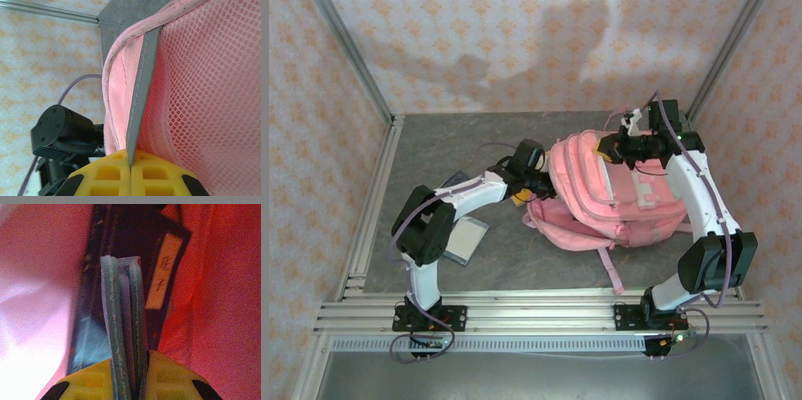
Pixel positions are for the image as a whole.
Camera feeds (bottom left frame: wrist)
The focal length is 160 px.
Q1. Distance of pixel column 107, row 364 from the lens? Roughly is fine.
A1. Roughly 8 centimetres from the viewpoint.

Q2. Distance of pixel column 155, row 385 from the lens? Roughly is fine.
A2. Roughly 6 centimetres from the viewpoint.

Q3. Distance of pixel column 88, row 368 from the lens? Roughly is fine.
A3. Roughly 8 centimetres from the viewpoint.

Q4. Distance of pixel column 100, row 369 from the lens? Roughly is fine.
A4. Roughly 7 centimetres from the viewpoint.

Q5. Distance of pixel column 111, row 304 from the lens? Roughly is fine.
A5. Roughly 6 centimetres from the viewpoint.

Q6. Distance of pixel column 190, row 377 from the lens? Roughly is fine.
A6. Roughly 6 centimetres from the viewpoint.

